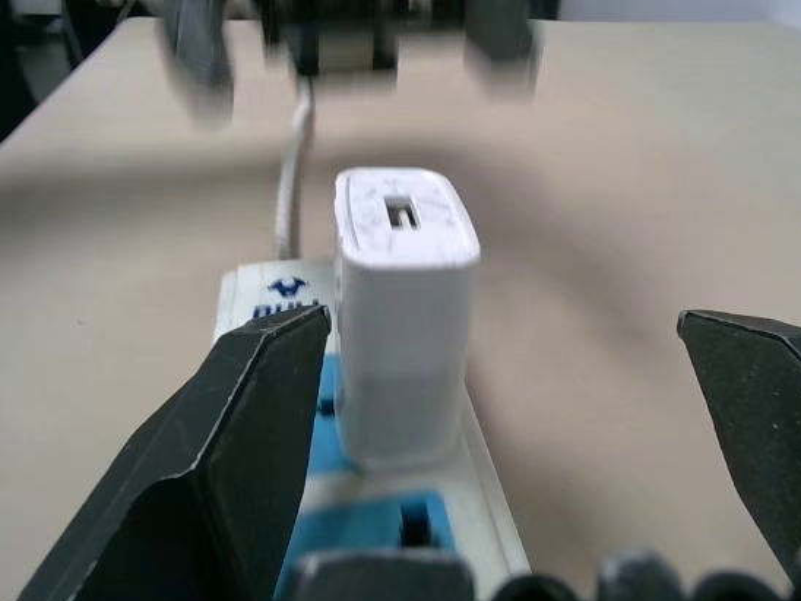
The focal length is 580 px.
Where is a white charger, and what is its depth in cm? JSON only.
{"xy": [407, 258], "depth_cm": 10.2}
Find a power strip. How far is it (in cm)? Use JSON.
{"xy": [449, 503], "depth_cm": 12.4}
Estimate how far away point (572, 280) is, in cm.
22.6
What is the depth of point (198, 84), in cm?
15.3
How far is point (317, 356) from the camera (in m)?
0.106
